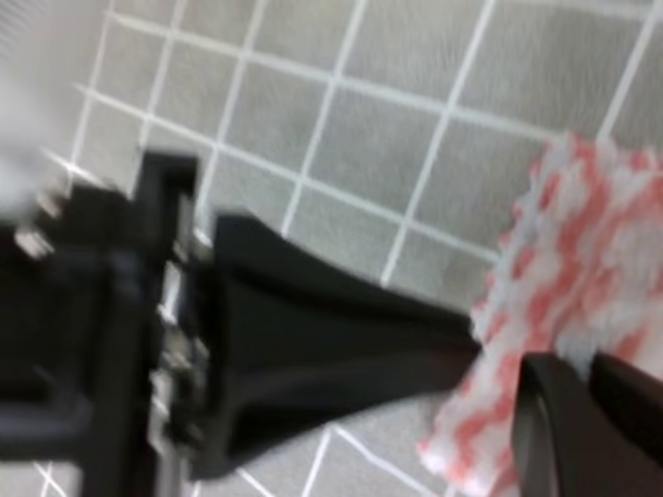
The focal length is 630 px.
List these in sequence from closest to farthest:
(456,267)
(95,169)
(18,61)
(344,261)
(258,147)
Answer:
(456,267), (344,261), (258,147), (95,169), (18,61)

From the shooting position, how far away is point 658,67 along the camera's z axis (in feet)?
0.56

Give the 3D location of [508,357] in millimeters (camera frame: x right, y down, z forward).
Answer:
(56, 27, 188)

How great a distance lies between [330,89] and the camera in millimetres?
236

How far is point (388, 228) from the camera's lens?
218 mm

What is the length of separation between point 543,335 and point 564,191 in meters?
0.04

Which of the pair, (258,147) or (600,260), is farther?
(258,147)

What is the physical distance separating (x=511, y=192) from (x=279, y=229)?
0.09 meters

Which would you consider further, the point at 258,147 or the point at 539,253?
the point at 258,147

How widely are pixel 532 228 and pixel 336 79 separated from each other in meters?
0.10

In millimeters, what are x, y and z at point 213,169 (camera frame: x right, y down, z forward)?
(-46, -42, 271)

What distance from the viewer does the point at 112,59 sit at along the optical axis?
0.32m

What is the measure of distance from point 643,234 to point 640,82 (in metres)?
0.04

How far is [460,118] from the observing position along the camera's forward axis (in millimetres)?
204

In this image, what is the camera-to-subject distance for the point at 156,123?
29.4 centimetres

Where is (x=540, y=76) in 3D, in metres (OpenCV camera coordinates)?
(0.066, -0.057, 0.189)

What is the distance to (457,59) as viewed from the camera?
0.21 m

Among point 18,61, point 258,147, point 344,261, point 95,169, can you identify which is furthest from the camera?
point 18,61

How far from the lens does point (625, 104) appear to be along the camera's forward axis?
0.573ft

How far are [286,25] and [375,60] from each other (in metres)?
0.05

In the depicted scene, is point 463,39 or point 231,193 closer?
point 463,39

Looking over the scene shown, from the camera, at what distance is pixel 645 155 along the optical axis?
170 mm

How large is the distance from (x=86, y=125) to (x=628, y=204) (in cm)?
26.3
